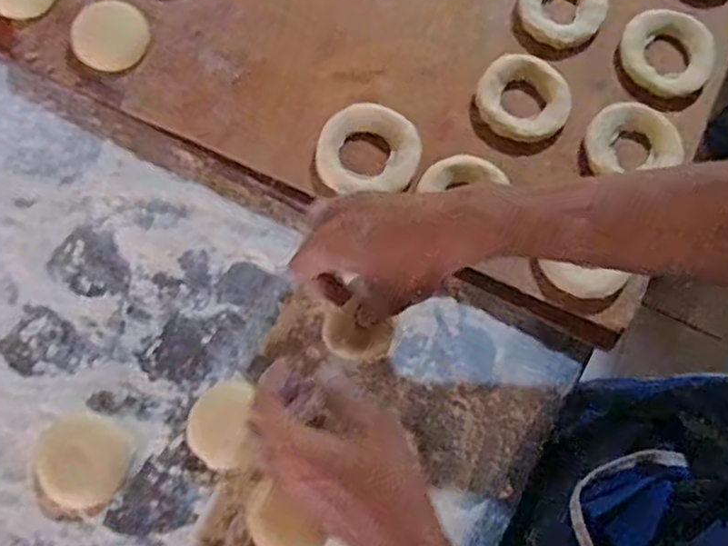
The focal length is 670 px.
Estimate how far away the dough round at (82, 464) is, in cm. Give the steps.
Edges: (82, 410), (82, 515)
Physical size ≈ 7.1 cm
Size in pixels = 515 − 410 = 105 px
Distance = focal length × physical size / size in pixels = 670 × 7.1 / 105 = 45.3 cm
